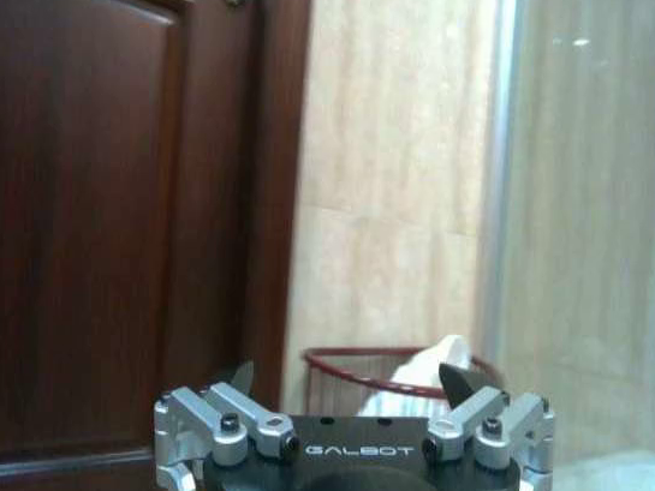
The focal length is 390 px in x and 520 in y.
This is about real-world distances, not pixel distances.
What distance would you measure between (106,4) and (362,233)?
0.535 meters

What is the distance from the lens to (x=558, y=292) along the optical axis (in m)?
1.017

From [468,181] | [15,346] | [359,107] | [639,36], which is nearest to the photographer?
[15,346]

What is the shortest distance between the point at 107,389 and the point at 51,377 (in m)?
0.083

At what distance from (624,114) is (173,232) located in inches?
48.45

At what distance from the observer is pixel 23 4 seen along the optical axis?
60.9 cm

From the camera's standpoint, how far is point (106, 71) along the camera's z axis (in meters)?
0.661

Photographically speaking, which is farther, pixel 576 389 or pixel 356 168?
pixel 576 389

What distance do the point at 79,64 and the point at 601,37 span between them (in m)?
1.230

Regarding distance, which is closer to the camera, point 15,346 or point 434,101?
point 15,346

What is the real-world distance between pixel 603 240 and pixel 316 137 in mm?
889

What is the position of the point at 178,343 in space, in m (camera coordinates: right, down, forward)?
(-0.273, 0.135, 0.716)

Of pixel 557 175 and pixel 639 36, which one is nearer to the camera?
pixel 557 175

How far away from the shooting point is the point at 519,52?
36.29 inches

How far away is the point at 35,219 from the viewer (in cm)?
61.9

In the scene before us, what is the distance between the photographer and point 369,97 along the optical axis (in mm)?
773

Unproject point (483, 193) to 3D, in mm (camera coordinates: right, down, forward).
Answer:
(355, -88, 904)

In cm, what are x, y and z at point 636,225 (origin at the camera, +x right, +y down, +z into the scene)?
(91.0, -4.5, 116.5)

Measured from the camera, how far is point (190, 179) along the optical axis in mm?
721

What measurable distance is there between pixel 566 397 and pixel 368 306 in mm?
651

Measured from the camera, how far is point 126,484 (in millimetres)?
678

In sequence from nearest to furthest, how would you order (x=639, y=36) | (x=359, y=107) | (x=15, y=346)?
1. (x=15, y=346)
2. (x=359, y=107)
3. (x=639, y=36)

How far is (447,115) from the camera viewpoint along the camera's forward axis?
2.824 feet
